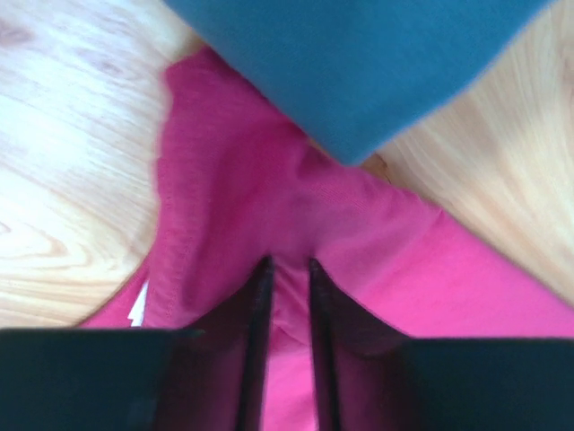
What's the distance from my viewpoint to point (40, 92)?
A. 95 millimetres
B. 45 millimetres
A.
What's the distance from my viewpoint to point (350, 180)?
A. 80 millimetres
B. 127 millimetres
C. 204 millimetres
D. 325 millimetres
B.
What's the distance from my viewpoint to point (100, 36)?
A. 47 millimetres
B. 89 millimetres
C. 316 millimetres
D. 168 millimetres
B.
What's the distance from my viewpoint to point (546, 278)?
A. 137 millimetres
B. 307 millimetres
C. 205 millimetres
C.
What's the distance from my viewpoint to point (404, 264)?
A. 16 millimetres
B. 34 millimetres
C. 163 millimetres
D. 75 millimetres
C.
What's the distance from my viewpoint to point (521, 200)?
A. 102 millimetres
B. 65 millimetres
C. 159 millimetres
C.
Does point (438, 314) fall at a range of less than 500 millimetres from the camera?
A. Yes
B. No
A.
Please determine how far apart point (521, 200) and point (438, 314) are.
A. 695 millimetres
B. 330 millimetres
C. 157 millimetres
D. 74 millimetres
D.
